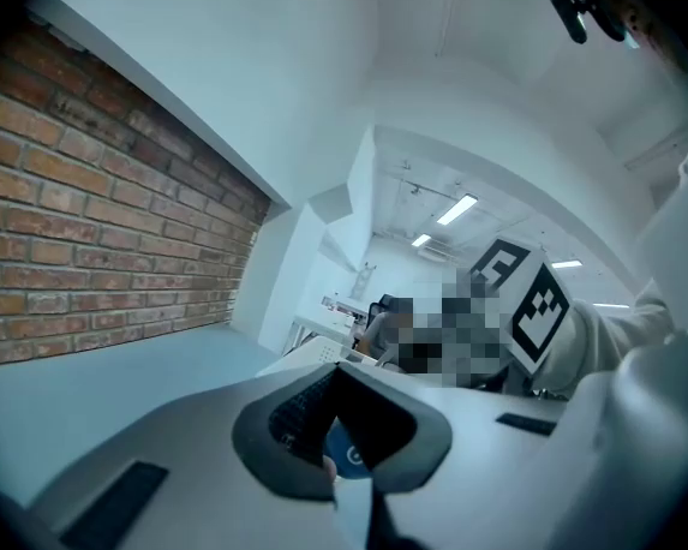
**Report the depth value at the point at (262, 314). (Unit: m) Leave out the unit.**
0.842

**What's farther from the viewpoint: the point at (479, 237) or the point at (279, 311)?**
point at (479, 237)

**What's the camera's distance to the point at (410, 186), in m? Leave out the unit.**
3.113

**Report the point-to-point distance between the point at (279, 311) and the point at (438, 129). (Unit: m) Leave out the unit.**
1.484

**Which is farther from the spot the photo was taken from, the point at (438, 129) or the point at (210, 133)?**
point at (438, 129)

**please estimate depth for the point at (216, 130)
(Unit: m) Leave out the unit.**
0.325

